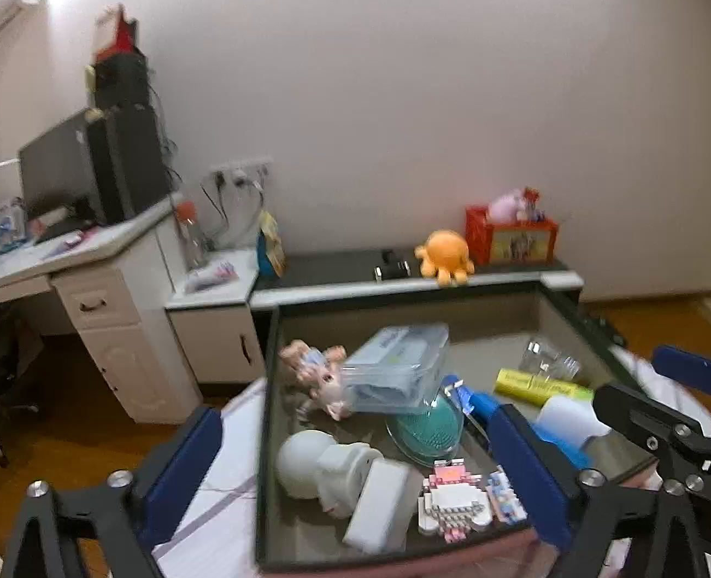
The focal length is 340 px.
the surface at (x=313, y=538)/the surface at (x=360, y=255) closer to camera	The surface at (x=313, y=538).
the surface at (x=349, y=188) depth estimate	1232 mm.
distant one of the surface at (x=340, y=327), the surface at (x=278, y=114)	The surface at (x=278, y=114).
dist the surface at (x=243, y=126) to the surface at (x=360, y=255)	666 mm.
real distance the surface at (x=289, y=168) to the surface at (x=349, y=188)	238 mm.
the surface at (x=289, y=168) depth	1180 mm.
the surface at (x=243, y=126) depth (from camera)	1089 mm.
